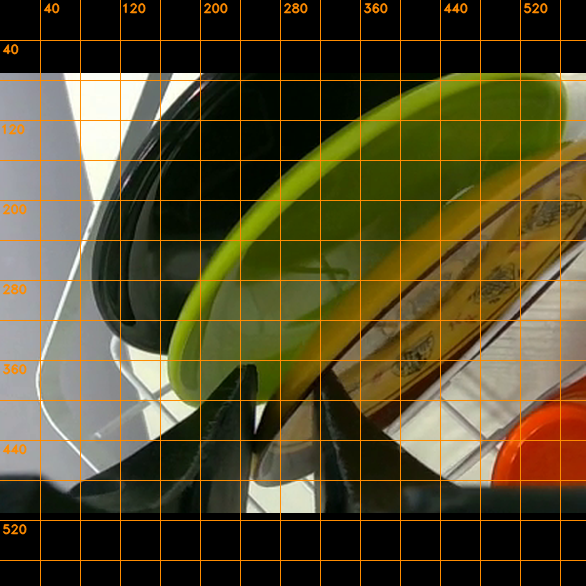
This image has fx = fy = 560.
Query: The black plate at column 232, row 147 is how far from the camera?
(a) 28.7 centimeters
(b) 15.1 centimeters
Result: b
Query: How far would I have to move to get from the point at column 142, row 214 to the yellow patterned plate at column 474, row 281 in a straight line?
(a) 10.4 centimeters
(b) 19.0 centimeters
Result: a
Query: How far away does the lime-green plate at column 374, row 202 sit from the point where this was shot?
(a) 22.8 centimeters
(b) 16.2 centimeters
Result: b
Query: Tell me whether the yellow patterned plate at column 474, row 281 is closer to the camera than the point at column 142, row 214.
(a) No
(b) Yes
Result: a
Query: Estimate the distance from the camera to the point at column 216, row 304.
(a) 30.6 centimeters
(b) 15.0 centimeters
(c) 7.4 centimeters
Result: b
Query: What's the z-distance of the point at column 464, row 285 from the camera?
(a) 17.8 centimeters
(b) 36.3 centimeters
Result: a
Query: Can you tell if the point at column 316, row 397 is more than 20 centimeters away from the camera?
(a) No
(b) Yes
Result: a
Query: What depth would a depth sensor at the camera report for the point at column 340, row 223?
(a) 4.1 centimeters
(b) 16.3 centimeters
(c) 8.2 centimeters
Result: b
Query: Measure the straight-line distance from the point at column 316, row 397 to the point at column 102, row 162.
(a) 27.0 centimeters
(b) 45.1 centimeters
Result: a
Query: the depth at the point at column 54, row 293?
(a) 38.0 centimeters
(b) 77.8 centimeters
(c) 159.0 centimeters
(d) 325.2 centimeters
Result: a
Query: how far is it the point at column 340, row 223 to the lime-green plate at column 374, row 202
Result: 1.2 centimeters
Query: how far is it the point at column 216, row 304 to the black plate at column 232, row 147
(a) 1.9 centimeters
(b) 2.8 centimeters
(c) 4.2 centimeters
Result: c
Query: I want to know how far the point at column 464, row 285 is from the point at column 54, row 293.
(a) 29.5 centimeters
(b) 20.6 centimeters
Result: a
